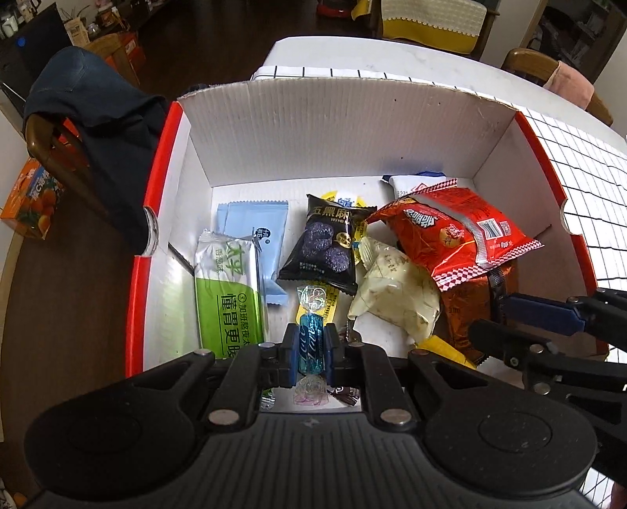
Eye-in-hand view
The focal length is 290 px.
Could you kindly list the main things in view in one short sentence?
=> There is an open cardboard box of assorted snack packets on a table, with a black gripper in front and chairs around it.
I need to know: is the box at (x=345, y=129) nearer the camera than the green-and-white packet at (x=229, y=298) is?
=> no
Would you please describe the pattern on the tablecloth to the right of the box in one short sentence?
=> It has a grid of thin dark lines on a white background.
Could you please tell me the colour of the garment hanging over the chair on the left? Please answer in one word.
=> Black
